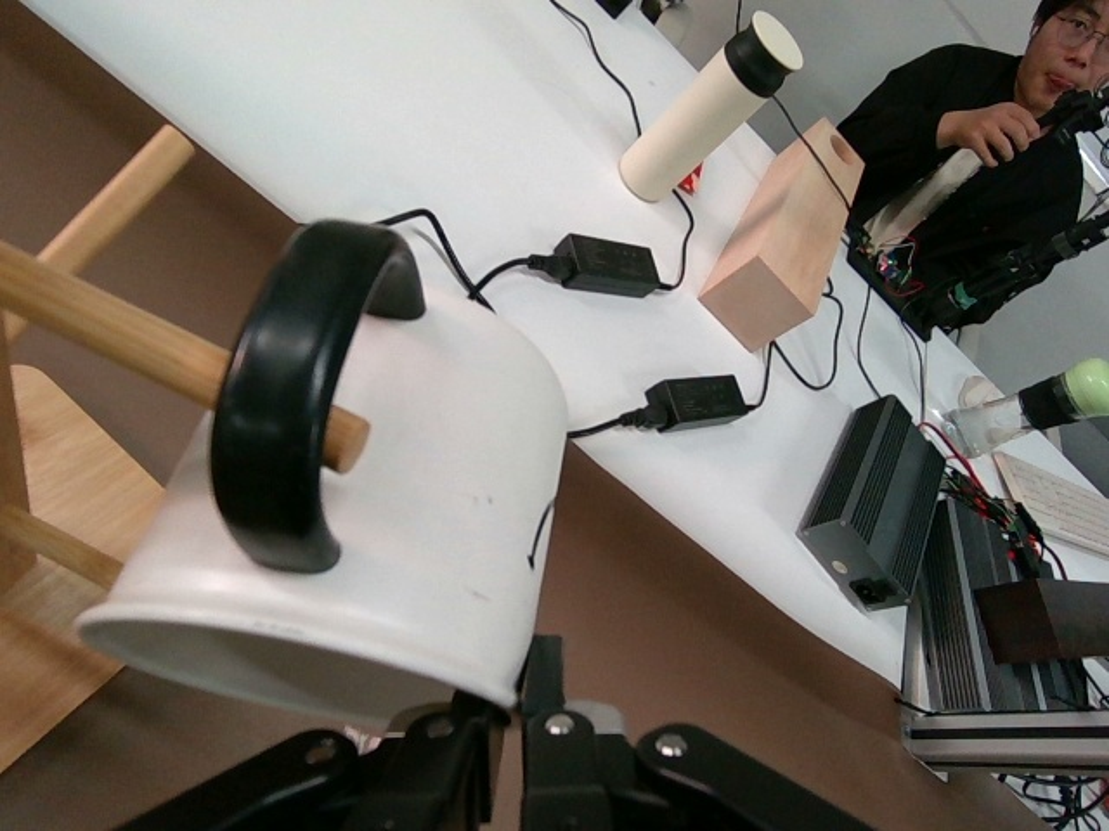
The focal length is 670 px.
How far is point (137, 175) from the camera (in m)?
0.187
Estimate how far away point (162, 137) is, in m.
0.193
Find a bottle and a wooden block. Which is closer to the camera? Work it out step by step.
Bottle: at (745, 73), depth ~ 65.1 cm
Wooden block: at (765, 286), depth ~ 73.2 cm
Compare the depths: 65.1 < 73.2
Closer to the camera: bottle
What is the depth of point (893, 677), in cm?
71.7
